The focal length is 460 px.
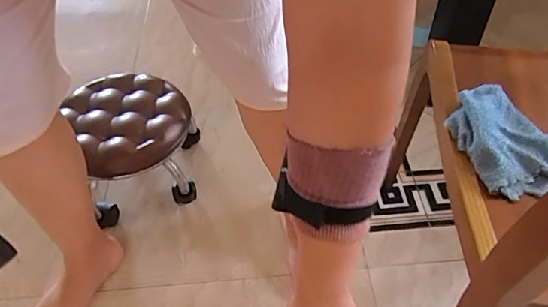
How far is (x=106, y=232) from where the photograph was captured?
2.998 feet

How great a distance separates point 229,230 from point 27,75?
496mm

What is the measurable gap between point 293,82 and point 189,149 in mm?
759

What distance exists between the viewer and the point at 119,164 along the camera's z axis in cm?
87.2

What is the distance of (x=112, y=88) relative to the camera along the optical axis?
38.90 inches

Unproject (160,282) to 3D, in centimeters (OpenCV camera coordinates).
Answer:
(-21.5, 24.5, 87.7)

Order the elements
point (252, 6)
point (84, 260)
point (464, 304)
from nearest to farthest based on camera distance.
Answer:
point (464, 304) → point (252, 6) → point (84, 260)

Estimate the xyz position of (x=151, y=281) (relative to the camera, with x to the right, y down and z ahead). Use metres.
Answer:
(-0.232, 0.243, 0.877)

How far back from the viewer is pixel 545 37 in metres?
1.673

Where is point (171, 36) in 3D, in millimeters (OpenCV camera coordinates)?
(-296, -338, 1319)

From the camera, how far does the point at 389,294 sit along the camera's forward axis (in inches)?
33.10

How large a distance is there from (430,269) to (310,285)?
570 millimetres

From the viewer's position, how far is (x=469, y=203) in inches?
19.80

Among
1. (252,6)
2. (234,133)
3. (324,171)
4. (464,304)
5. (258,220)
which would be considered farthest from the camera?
(234,133)

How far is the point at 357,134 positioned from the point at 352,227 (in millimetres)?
86

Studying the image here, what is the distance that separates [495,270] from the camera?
0.395m

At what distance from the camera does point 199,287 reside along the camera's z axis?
2.847ft

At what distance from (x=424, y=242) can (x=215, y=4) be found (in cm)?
63.4

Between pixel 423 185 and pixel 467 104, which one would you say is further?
pixel 423 185

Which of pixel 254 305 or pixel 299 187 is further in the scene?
pixel 254 305

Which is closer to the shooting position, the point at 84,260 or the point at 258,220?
the point at 84,260

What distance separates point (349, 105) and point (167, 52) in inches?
42.74

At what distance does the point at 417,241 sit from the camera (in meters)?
0.911
